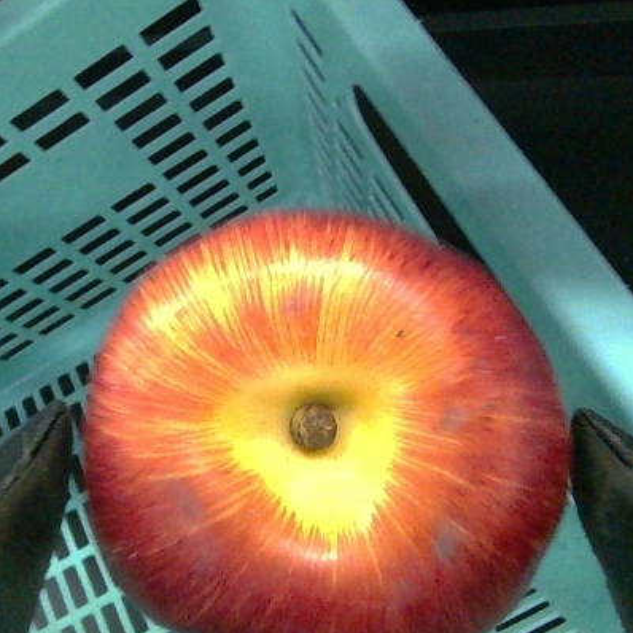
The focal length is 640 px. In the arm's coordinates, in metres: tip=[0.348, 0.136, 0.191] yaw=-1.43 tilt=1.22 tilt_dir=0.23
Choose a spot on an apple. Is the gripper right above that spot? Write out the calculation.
Apple: pixel (393, 357)
Spot straight below the gripper: (315, 428)
Error right in the picture ≈ 0.014 m
Error up in the picture ≈ -0.001 m
Picture right, in the arm's axes = (cos(yaw), sin(yaw)) = (cos(-1.43), sin(-1.43)) = (0.140, -0.990)
Picture up, in the arm's axes = (-sin(yaw), cos(yaw)) = (0.990, 0.140)
Move = error right · picture right + error up · picture up = 0.014 · (0.140, -0.990) + (-0.001) · (0.990, 0.140) = (0.001, -0.014) m
New position = tip + move = (0.348, 0.136) + (0.001, -0.014) = (0.349, 0.122) m
Length of the move = √(0.001² + (-0.014)²) = 0.014 m
Lined up (within 0.02 m)? 0.014 < 0.02, so yes
